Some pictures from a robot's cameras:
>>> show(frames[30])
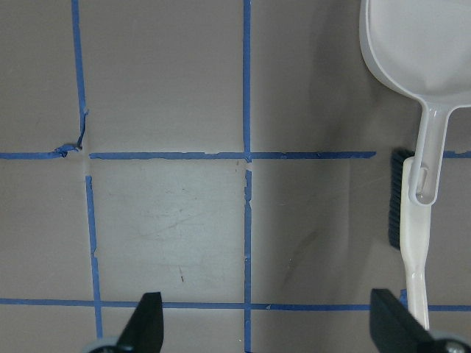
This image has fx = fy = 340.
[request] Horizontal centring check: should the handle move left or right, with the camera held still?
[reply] left
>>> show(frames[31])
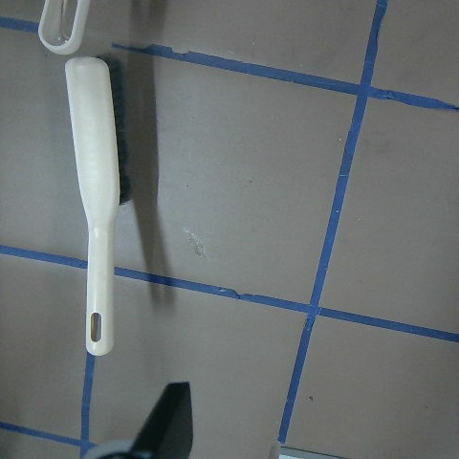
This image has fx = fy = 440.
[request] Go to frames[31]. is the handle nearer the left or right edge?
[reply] left
